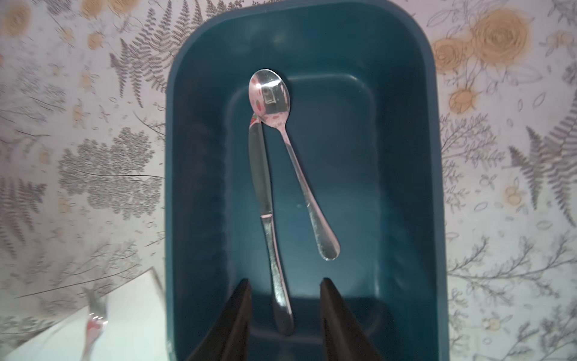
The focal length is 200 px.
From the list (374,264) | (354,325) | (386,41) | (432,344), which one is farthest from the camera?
(374,264)

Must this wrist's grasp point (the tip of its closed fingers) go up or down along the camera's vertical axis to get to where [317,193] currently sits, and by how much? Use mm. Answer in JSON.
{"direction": "up", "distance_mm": 36}

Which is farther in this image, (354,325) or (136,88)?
(136,88)

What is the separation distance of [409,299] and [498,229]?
9.9 centimetres

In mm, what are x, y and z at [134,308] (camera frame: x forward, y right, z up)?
(204, -153, -126)

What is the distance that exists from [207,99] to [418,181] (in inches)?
6.37

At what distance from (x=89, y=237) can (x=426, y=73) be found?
0.33m

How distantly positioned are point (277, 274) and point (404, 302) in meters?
0.10

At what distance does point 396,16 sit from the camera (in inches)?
4.55

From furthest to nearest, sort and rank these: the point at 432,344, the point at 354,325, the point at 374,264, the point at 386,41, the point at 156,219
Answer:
1. the point at 156,219
2. the point at 374,264
3. the point at 386,41
4. the point at 432,344
5. the point at 354,325

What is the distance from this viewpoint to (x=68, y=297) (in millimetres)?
217

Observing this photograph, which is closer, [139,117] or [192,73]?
[192,73]

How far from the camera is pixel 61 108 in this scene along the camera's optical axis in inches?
8.94

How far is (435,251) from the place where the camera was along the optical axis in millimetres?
108

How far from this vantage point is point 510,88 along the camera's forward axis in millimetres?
163

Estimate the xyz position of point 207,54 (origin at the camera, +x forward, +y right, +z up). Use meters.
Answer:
(0.144, -0.056, 0.081)

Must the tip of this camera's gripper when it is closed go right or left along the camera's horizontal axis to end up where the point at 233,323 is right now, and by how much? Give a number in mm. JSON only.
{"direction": "left", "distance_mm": 16}

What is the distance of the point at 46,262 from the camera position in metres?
0.22

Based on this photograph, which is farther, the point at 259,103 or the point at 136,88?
the point at 136,88

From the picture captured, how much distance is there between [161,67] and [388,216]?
0.26m

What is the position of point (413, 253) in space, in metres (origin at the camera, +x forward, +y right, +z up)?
(0.129, 0.081, -0.046)

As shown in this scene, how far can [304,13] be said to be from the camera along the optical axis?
12.7 cm

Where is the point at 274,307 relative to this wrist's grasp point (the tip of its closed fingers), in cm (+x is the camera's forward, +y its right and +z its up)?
(8.5, -0.9, -5.8)

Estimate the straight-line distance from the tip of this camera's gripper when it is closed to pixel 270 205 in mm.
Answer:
93

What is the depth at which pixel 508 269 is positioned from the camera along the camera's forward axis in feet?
0.52

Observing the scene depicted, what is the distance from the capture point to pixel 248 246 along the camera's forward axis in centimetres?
18.6

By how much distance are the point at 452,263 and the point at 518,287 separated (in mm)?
49
